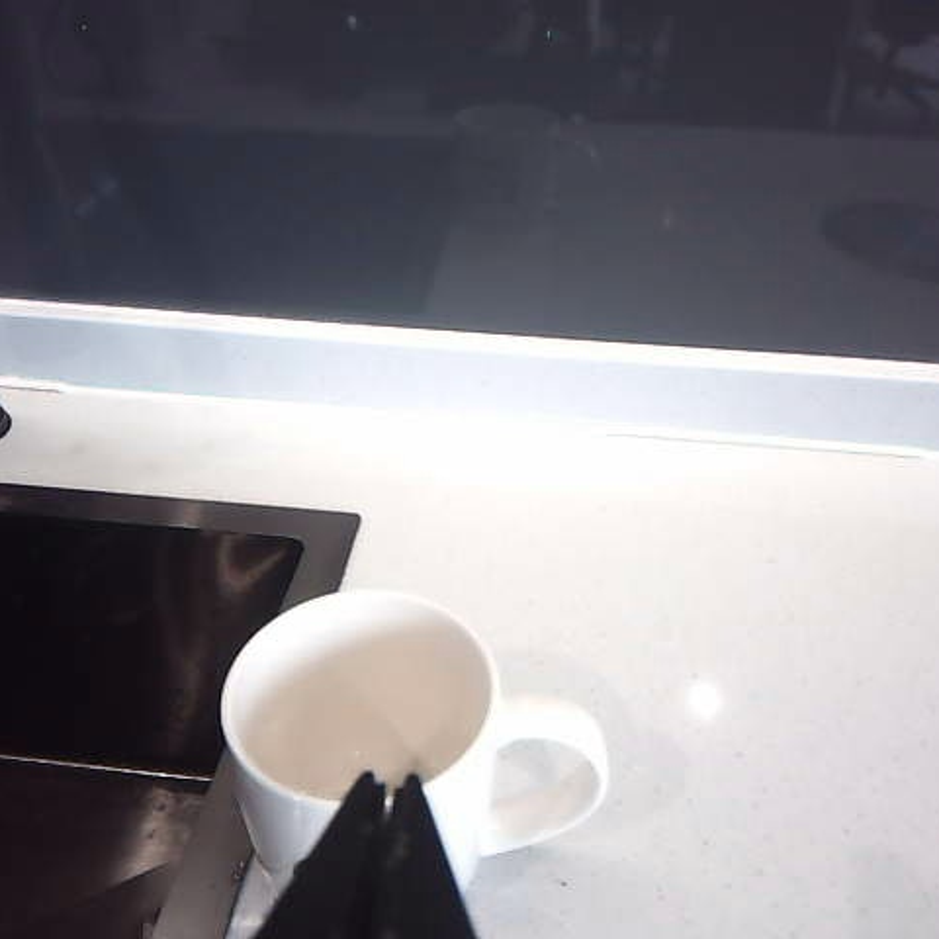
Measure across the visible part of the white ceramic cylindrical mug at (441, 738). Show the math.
Actual size ≈ 11.9 cm
Edges: (225, 736), (601, 740)
Size in the image = √((601 - 225)² + (740 - 736)²) = 376 px
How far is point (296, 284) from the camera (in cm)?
54.7
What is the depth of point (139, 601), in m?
0.431
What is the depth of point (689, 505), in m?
0.505
